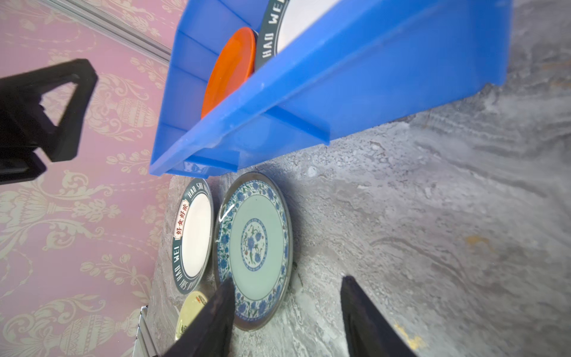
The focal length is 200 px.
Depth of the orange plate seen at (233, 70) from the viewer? 309 mm
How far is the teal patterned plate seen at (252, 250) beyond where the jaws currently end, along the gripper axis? 108 mm
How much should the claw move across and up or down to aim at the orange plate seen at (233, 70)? left by 79 mm and up by 82 mm
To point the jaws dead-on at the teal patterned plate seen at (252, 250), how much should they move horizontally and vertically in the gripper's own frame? left by 37 mm and down by 91 mm
